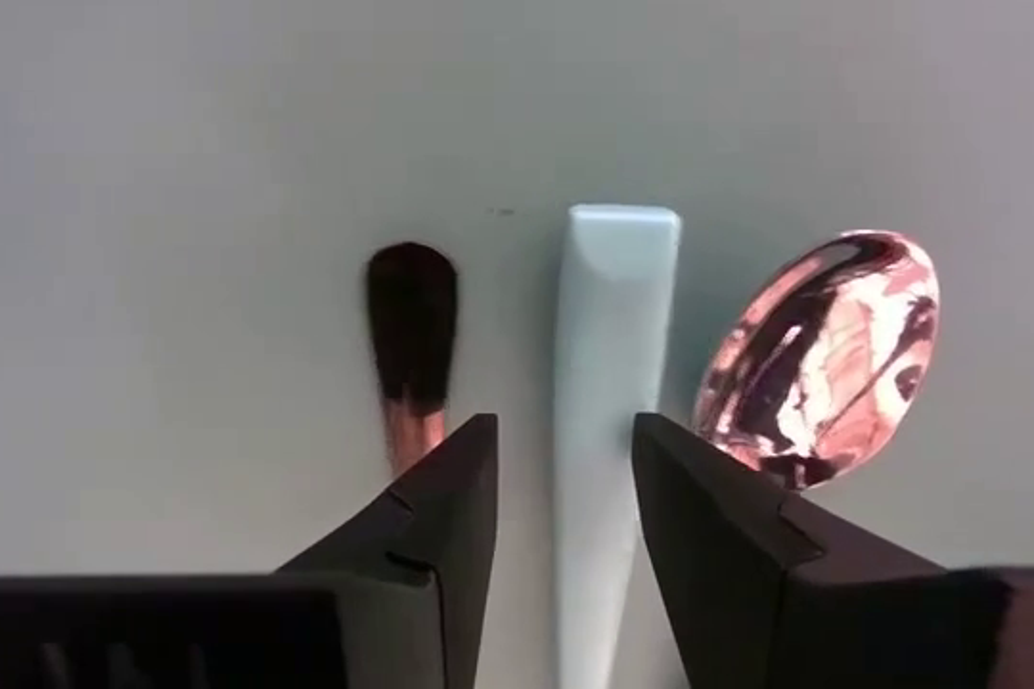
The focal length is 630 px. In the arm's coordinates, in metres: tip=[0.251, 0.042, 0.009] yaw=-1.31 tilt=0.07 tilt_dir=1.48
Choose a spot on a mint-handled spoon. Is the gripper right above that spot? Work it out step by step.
Mint-handled spoon: pixel (615, 364)
Spot straight below the gripper: (580, 434)
Error right in the image: about 0.005 m
Error up in the image: about 0.014 m
Image right, in the arm's axes = (cos(yaw), sin(yaw)) = (cos(-1.31), sin(-1.31)) = (0.258, -0.966)
Image up, in the arm's axes = (-sin(yaw), cos(yaw)) = (0.966, 0.258)
Move = error right * image right + error up * image up = 0.005 * (0.258, -0.966) + 0.014 * (0.966, 0.258) = (0.015, -0.001) m
Target = tip + move = (0.251, 0.042) + (0.015, -0.001) = (0.266, 0.041) m
Length of the move = sqrt(0.015^2 + (-0.001)^2) = 0.015 m
Lined up (within 0.02 m)? 0.015 < 0.02, so yes
